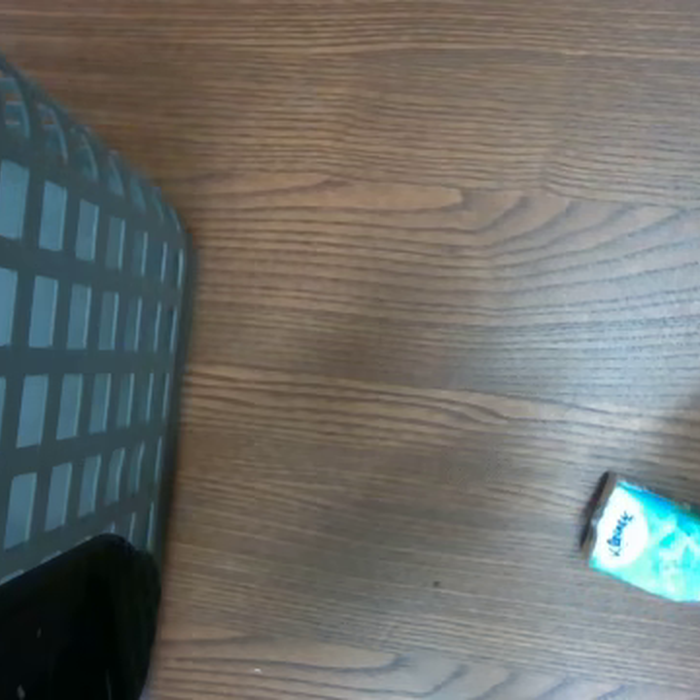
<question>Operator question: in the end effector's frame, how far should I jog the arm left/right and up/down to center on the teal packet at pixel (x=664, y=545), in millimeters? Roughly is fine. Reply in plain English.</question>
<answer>It's 120 mm right and 173 mm down.</answer>
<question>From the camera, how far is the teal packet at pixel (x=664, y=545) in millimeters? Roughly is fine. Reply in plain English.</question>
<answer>Approximately 343 mm.</answer>
